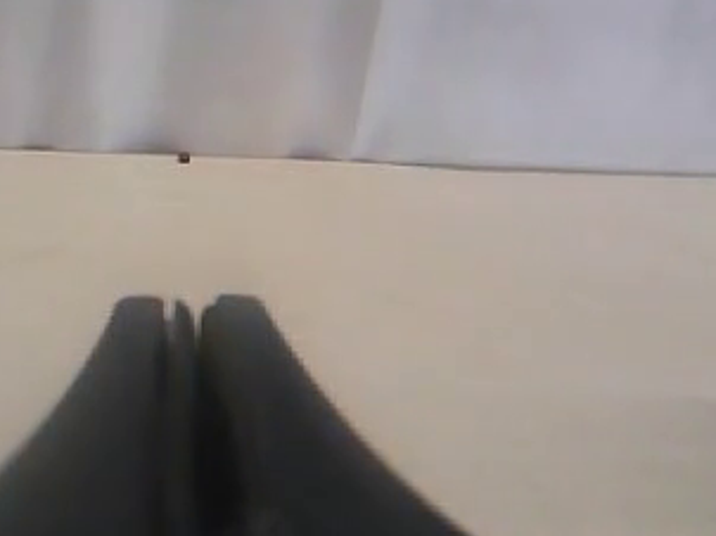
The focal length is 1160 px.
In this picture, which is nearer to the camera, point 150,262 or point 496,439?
point 496,439

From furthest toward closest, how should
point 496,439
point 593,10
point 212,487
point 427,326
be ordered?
point 593,10 > point 427,326 > point 496,439 > point 212,487

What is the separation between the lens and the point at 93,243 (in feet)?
1.973

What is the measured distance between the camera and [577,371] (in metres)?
0.564

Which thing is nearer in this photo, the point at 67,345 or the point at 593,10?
the point at 67,345

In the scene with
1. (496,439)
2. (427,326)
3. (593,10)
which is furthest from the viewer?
(593,10)

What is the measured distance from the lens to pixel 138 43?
661 mm

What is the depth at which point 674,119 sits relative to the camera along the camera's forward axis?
76.6cm

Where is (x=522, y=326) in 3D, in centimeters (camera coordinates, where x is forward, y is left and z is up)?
(59.1, -7.9, -2.7)

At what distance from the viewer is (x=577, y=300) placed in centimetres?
62.3

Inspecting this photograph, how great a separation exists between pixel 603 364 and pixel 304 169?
0.229 meters

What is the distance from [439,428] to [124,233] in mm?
206

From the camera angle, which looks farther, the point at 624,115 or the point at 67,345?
the point at 624,115

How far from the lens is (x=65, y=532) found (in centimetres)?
7.3

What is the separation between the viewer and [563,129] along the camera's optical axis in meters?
0.753

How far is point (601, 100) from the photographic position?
74.8cm

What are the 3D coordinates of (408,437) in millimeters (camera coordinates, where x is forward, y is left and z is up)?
(499, -20, -69)

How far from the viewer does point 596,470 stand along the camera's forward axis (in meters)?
0.500

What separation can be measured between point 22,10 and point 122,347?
1.900 feet

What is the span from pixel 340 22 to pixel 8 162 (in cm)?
21.4

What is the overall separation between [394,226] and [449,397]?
160 millimetres

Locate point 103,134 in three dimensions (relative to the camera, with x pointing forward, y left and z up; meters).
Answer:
(0.687, 0.152, 0.079)
